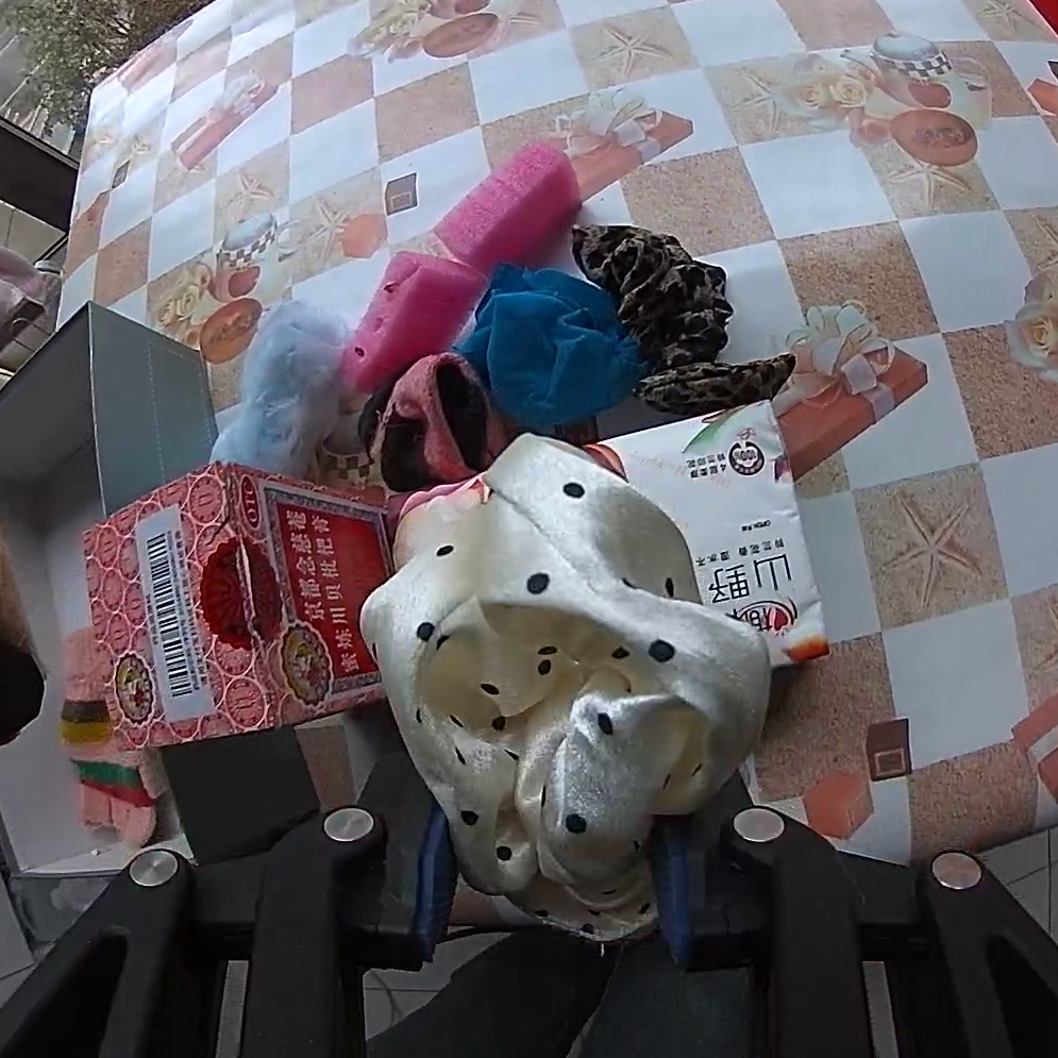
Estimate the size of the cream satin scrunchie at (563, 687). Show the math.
Actual size ≈ 5.7 cm
Edges: (453, 842), (652, 503)
Size in pixels = sqrt((652 - 453)^2 + (842 - 503)^2) = 393 px
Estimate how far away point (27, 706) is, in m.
0.103
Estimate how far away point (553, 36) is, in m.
0.320
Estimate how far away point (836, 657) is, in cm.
26.1
